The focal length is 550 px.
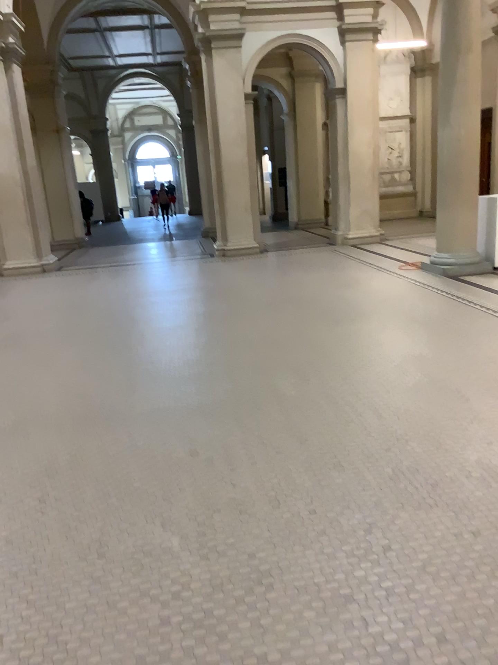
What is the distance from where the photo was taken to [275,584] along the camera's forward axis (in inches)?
82.4

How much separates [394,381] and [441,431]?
0.82 m

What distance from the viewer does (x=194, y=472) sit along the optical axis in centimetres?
293

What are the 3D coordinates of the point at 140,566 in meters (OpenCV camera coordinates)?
(-0.44, 0.98, 2.25)

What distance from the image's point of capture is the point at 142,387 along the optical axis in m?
4.22

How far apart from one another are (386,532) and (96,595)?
1204 mm

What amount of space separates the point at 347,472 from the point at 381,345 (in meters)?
2.16

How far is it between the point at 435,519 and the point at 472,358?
224cm

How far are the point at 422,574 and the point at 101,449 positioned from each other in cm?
194

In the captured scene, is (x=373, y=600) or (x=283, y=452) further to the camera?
(x=283, y=452)

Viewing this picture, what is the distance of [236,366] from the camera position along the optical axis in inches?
178

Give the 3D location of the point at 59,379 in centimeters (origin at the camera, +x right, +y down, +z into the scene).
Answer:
(-154, 44, 452)

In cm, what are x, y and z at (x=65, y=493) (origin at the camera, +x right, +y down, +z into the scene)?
(-94, 86, 282)

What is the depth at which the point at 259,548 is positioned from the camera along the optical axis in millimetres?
2305

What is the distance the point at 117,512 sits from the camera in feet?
8.62

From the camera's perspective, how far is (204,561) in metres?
2.25

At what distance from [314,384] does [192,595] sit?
2168mm

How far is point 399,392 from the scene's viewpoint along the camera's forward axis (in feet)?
12.5

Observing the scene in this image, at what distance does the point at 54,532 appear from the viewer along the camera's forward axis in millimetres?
2510
